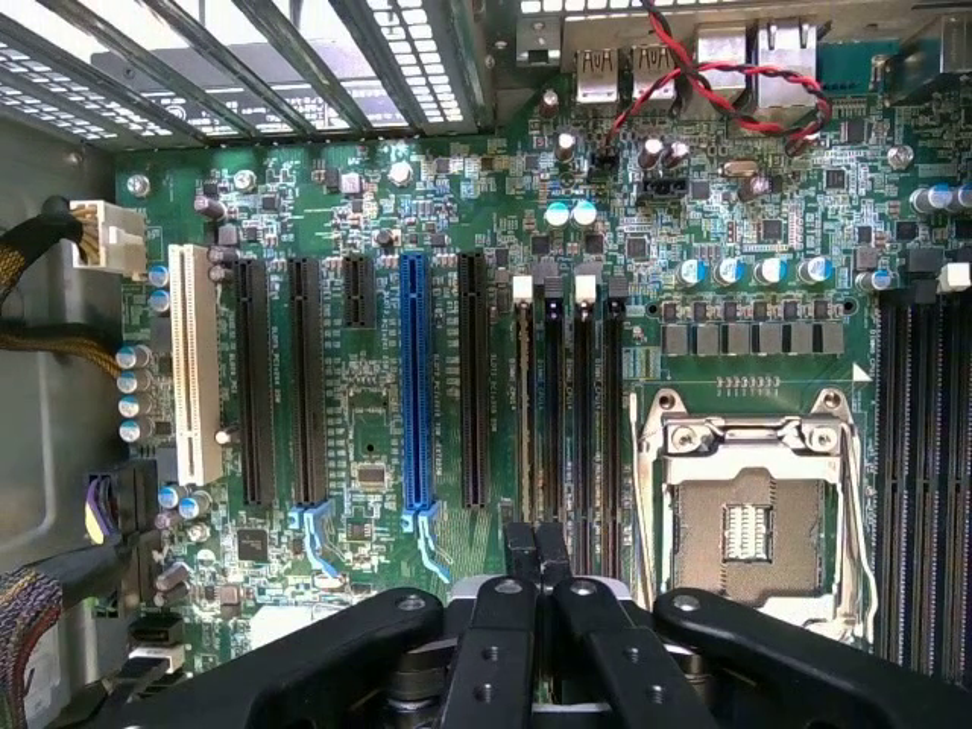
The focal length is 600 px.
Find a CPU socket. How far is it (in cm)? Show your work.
Pixel: (744, 524)
Edges: (638, 515), (860, 515)
Span in pixels = 860 - 638 = 222 px
Actual span ≈ 7.5 cm
Depth = focal length × actual span / span in pixels = 600 × 7.5 / 222 = 20.3 cm
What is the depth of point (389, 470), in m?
0.221
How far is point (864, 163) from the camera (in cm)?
20.0
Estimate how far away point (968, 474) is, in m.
0.202
